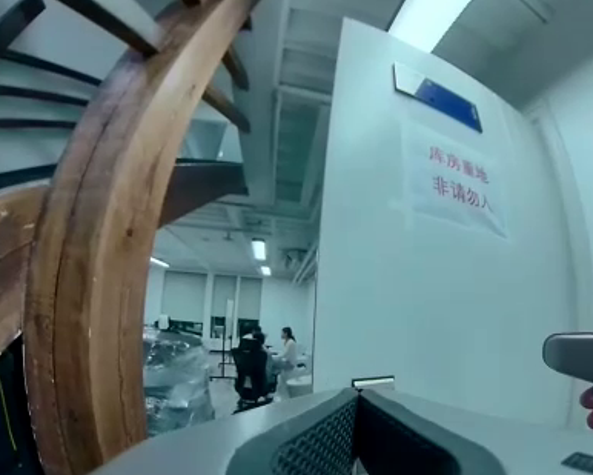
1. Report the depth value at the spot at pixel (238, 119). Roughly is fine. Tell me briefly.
Somewhere near 1.21 metres.
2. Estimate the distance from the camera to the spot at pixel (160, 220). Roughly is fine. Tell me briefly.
0.73 metres from the camera.
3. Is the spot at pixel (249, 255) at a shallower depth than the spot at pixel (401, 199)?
No
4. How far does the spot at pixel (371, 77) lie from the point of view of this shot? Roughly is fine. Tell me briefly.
I'd say 0.46 metres.
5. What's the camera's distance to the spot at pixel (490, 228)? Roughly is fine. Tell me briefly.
It's about 0.39 metres away.
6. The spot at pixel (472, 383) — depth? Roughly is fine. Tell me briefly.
Around 0.29 metres.
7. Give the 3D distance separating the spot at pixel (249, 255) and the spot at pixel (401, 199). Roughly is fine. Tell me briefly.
About 3.06 metres, straight-line.
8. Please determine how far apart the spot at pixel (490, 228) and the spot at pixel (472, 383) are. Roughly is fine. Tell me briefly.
I'd say 0.33 metres.
